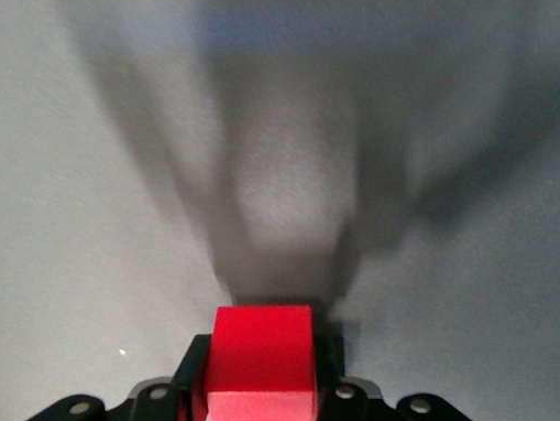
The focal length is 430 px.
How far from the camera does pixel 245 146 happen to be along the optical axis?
0.13m

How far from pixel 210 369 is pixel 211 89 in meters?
0.09

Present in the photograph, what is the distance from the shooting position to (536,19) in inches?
4.02

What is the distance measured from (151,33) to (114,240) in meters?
0.08

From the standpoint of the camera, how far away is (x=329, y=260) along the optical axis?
0.15 metres

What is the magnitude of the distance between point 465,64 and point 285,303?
107mm

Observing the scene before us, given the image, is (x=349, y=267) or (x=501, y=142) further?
(x=349, y=267)

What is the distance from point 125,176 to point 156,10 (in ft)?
0.18

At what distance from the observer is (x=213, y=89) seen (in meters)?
0.12

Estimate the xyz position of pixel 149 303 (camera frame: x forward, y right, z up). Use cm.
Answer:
(17.7, -5.4, -3.9)

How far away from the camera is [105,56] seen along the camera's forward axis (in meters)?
0.11

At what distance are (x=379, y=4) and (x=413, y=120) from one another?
0.03 metres

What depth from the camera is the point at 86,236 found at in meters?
0.15

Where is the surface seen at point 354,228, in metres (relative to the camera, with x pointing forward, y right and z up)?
(0.146, 0.026, -0.006)

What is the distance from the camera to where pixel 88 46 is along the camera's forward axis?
113 millimetres

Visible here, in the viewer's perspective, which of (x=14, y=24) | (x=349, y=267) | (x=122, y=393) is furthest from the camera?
(x=122, y=393)

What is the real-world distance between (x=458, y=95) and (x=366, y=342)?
11.2 centimetres

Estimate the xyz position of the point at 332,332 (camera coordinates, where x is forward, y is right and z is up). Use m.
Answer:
(0.181, 0.023, -0.052)

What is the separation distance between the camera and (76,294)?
176mm

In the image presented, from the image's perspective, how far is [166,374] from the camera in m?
0.21

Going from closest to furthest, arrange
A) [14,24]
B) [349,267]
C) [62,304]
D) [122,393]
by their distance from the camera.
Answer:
[14,24] → [349,267] → [62,304] → [122,393]

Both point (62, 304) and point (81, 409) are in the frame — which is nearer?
point (81, 409)

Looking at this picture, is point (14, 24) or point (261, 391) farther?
point (261, 391)
